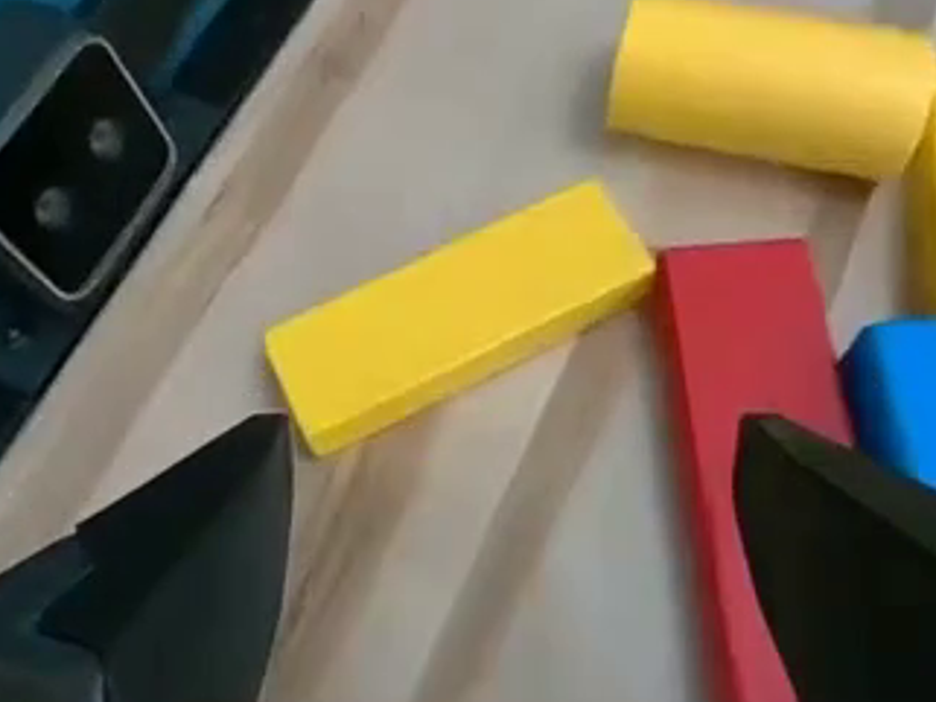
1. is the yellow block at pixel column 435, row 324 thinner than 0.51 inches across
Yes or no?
No
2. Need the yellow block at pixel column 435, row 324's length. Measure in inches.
Estimated 2.9 inches.
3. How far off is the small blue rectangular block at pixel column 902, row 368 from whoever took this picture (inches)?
Depth: 6.3 inches.
